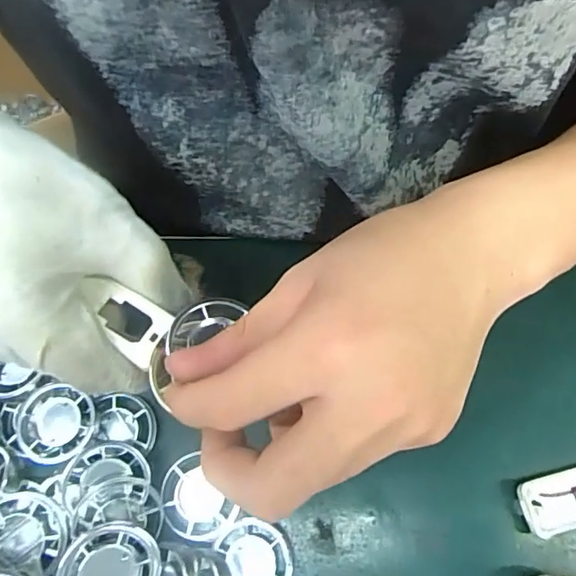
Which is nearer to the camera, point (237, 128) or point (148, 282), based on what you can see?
point (148, 282)

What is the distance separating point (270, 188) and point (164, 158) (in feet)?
0.18

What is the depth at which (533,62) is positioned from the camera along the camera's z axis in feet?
0.67

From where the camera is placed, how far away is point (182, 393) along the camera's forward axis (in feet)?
0.60

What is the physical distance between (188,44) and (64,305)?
110mm

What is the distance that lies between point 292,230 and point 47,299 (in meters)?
0.15

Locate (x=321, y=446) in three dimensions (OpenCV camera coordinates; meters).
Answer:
(0.010, 0.047, 0.160)

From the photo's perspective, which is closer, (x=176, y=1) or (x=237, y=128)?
(x=176, y=1)

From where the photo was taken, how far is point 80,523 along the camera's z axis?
0.800 ft

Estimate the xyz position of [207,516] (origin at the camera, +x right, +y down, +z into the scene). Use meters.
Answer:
(-0.039, 0.109, 0.258)

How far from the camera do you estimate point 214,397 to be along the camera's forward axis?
174 mm

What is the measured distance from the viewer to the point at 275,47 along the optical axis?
187 millimetres

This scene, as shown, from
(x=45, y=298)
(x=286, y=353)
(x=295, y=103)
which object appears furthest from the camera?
(x=295, y=103)

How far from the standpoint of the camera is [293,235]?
0.993ft

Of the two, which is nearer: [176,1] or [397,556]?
[176,1]

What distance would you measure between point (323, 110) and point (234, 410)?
0.408 feet

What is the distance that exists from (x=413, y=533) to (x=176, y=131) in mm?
228

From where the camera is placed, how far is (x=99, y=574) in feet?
0.74

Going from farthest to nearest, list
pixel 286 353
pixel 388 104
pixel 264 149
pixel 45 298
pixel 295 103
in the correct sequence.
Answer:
pixel 264 149 → pixel 388 104 → pixel 295 103 → pixel 45 298 → pixel 286 353

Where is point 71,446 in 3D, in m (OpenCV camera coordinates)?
(-0.107, 0.078, 0.267)

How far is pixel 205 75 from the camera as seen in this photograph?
226mm

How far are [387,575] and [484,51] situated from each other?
9.28 inches

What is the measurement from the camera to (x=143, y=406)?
27.6 centimetres
